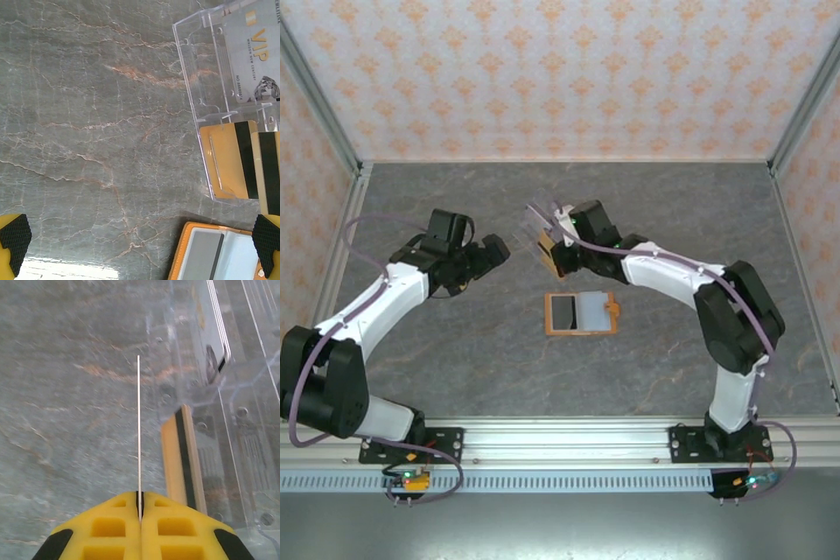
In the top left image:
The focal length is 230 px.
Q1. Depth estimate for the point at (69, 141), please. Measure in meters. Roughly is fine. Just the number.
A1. 0.18

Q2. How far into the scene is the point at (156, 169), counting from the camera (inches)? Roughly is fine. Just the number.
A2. 9

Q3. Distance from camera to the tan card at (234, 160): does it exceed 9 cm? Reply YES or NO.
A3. YES.

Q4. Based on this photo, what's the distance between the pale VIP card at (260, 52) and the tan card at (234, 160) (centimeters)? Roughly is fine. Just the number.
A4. 10

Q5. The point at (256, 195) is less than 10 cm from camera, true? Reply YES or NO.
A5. NO.

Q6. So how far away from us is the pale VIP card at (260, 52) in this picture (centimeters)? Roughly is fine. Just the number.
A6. 21

